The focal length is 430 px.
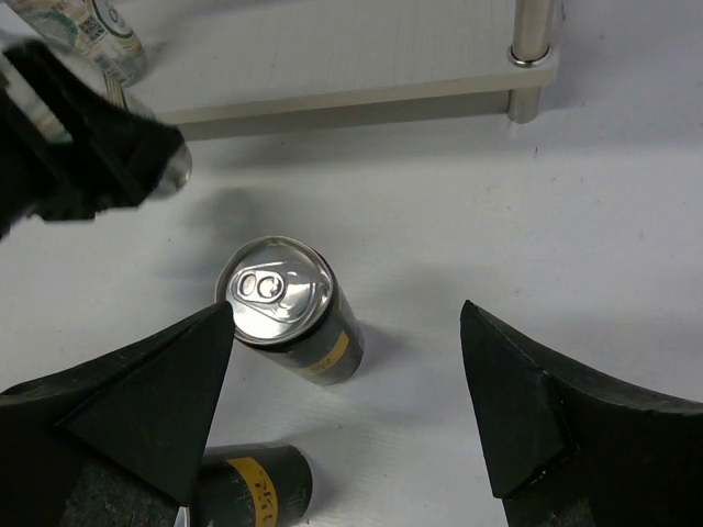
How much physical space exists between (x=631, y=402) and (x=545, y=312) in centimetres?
25.9

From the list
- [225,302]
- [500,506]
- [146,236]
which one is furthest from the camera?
[146,236]

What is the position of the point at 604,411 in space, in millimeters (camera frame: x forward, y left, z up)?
(60, -34, -21)

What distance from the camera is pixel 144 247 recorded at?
0.425m

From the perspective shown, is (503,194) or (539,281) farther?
(503,194)

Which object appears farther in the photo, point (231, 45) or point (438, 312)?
point (231, 45)

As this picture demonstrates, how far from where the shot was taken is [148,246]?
0.424m

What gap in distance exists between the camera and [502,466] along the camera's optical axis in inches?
4.04

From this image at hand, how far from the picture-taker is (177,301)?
15.38 inches

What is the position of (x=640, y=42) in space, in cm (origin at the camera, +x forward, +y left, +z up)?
(37.2, -24.4, 19.1)

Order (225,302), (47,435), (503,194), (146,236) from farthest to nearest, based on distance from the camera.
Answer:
(146,236)
(503,194)
(225,302)
(47,435)

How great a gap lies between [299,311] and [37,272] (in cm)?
40.3

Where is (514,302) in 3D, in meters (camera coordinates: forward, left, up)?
(0.316, -0.113, -0.030)

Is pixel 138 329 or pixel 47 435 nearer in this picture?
pixel 47 435

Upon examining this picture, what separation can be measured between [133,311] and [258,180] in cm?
16.9

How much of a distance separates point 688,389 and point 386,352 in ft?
0.643

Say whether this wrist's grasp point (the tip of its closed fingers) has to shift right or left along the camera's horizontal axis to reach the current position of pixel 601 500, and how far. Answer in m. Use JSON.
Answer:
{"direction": "right", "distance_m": 0.041}

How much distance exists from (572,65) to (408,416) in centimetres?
33.3

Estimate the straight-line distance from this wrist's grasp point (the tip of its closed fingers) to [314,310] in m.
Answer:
0.049

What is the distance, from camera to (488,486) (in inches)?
10.88

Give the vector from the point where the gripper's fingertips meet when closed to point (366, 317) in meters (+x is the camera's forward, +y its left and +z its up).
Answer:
(0.190, -0.010, -0.026)

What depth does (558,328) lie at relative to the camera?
11.87 inches

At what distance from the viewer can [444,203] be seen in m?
0.361

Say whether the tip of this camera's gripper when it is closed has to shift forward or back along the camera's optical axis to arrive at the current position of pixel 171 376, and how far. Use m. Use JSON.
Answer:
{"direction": "back", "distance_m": 0.046}

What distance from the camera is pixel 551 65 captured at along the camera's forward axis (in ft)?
1.012

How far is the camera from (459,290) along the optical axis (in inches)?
12.96
